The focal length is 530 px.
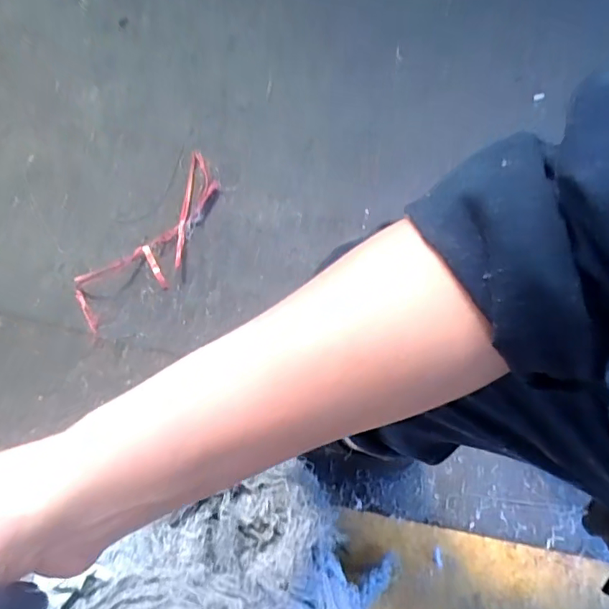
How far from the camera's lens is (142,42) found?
45.44 inches

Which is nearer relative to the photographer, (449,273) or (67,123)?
(449,273)

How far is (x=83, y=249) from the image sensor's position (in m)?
0.877

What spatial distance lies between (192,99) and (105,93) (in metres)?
0.170

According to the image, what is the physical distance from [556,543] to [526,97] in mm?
792

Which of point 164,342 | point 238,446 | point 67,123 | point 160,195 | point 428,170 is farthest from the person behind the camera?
point 428,170

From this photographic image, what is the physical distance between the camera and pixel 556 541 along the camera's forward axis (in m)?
0.709

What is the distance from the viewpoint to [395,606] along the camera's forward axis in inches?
26.74

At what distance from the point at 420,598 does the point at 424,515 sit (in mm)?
99

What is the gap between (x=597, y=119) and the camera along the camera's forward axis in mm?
199

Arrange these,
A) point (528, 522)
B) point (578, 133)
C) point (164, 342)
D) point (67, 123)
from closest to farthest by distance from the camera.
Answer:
point (578, 133)
point (528, 522)
point (164, 342)
point (67, 123)

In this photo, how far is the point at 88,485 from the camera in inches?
7.93

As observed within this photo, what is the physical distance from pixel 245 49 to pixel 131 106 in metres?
0.264

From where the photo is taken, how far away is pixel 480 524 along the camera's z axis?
72.1cm

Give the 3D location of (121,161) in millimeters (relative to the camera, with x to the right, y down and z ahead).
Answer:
(-323, -253, 941)

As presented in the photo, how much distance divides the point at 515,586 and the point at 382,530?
0.183m

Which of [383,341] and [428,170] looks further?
[428,170]

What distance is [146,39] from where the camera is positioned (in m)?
1.156

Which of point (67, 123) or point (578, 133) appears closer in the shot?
point (578, 133)

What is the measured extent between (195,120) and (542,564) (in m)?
0.953

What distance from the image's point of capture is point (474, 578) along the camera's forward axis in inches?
27.39

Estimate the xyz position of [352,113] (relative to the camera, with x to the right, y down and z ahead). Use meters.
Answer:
(0.096, -0.387, 1.077)

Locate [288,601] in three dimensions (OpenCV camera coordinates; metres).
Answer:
(-0.017, 0.304, 0.546)
